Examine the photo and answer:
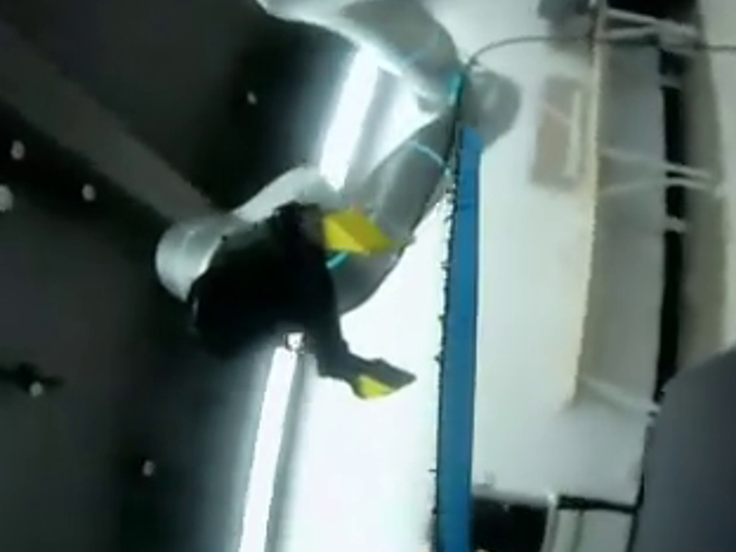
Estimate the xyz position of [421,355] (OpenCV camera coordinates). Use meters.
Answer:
(0.342, 0.510, 3.182)

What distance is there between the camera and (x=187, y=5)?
9.080ft

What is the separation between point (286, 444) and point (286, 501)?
397 millimetres

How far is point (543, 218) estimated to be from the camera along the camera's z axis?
10.677 ft

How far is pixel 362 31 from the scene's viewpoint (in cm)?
56.1

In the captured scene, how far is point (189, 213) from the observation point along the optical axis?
2839mm

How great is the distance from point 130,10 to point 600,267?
10.937ft

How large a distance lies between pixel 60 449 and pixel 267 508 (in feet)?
4.551

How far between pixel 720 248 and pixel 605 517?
1.746m

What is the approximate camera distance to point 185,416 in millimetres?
3253

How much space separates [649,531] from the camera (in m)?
0.622

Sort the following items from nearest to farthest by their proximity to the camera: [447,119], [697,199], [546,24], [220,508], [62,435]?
[447,119]
[62,435]
[697,199]
[220,508]
[546,24]

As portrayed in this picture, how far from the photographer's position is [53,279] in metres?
2.221

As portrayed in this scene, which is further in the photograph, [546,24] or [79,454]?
[546,24]

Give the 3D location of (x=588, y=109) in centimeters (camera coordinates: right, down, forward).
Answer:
(160.6, -133.8, 341.2)

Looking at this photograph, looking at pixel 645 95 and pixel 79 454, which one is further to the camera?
pixel 645 95

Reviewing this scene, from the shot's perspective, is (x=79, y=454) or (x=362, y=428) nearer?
(x=79, y=454)

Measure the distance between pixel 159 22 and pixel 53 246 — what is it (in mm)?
1443

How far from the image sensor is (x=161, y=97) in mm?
2786

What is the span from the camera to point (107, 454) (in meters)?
2.593

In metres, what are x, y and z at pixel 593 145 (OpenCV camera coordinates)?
(1.335, -0.855, 2.782)

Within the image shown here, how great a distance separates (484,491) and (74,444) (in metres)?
2.388

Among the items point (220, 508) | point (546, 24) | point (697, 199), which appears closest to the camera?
point (697, 199)
